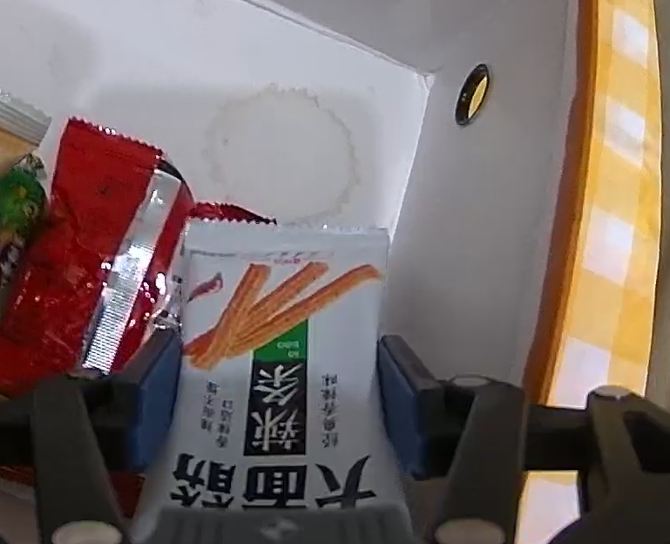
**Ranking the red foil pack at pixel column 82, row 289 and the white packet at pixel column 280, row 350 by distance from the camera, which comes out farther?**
red foil pack

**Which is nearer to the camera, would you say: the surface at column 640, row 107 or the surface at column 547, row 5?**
surface at column 547, row 5

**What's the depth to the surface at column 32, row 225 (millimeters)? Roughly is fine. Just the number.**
179

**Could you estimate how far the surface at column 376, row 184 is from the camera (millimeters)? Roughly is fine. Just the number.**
248

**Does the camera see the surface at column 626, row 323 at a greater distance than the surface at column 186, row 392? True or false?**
true

